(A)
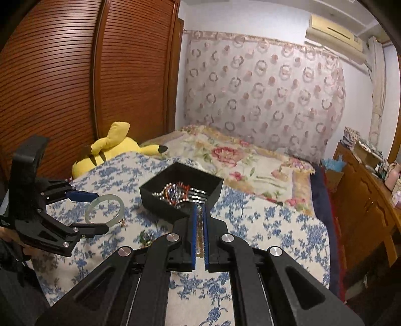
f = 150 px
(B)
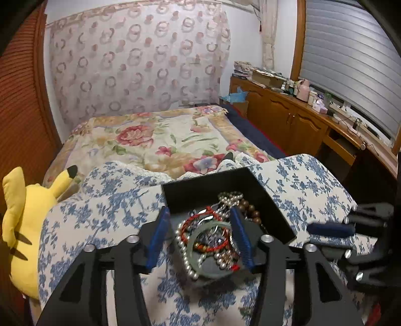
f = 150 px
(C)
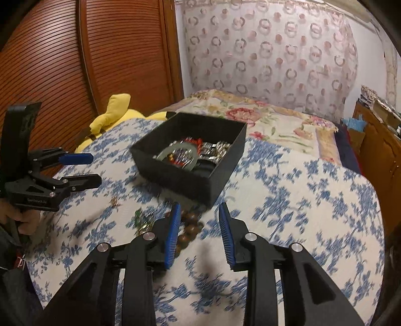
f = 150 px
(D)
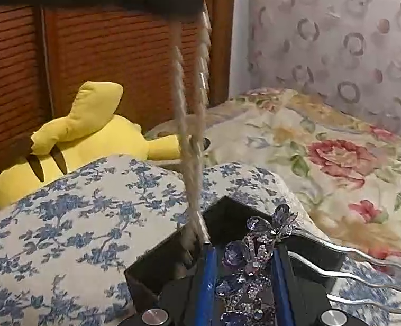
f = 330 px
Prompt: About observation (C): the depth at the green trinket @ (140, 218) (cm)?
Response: 18.0 cm

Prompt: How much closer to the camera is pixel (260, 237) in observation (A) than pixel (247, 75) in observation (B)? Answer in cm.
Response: 138.8 cm

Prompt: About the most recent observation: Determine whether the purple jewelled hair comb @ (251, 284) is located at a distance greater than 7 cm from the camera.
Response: yes

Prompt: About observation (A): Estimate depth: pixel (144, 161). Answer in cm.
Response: 47.6 cm

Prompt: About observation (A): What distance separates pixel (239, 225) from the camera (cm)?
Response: 29.4 cm

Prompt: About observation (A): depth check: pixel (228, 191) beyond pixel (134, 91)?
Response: no

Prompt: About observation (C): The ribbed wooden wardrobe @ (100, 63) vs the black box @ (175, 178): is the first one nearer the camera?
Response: no

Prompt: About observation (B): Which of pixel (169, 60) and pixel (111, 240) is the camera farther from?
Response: pixel (169, 60)

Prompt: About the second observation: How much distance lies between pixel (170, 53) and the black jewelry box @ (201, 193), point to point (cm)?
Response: 190.9 cm

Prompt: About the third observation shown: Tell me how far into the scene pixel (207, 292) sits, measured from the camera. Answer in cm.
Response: 11.2 cm

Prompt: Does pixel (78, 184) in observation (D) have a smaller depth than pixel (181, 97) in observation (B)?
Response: yes

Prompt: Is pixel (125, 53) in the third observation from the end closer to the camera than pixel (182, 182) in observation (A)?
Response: no

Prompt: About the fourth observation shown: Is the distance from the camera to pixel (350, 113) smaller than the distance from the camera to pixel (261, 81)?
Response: yes

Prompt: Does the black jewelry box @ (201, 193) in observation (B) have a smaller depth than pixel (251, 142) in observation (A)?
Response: yes

